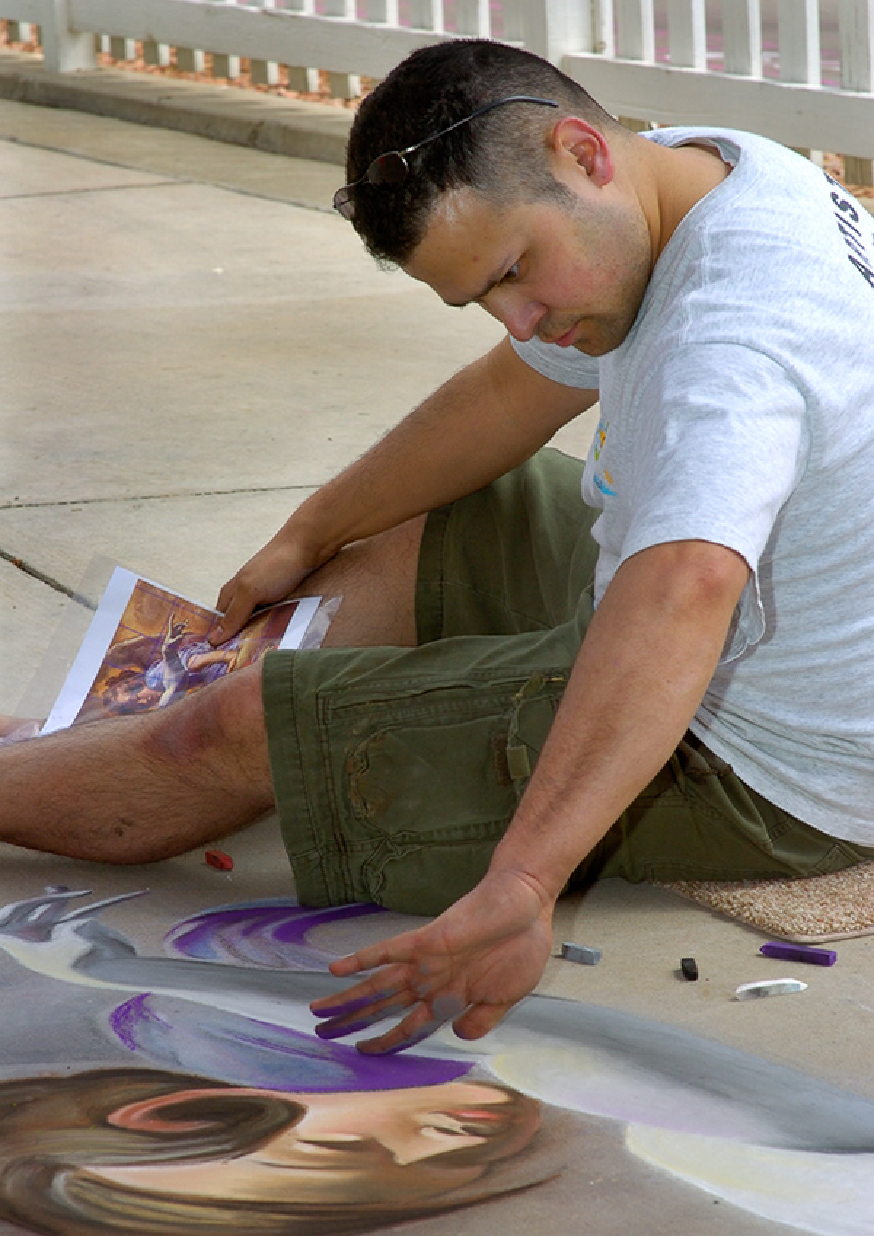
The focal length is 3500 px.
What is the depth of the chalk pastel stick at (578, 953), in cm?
443.1
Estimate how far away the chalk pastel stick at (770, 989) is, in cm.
425.1
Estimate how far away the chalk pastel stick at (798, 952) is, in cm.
439.3
